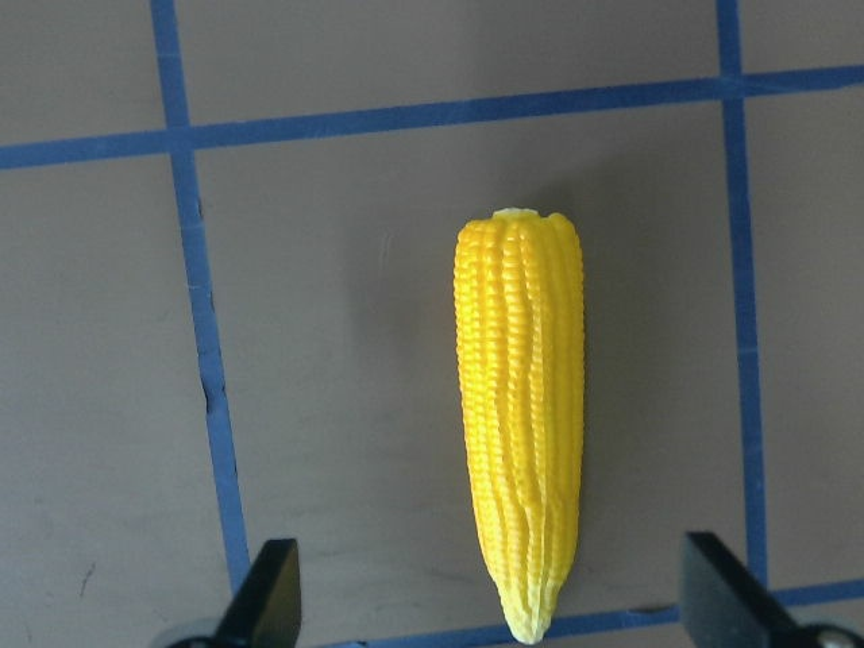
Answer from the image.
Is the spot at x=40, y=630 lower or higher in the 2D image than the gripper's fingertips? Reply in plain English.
In the 2D image, the spot at x=40, y=630 appears lower than the gripper's fingertips.
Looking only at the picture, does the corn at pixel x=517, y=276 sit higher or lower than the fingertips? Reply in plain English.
The corn at pixel x=517, y=276 is higher in the picture.
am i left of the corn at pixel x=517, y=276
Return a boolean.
True
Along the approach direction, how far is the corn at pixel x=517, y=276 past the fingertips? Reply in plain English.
Looking down the gripper's axis, the fingertips are behind the corn at pixel x=517, y=276 by 78 millimeters.
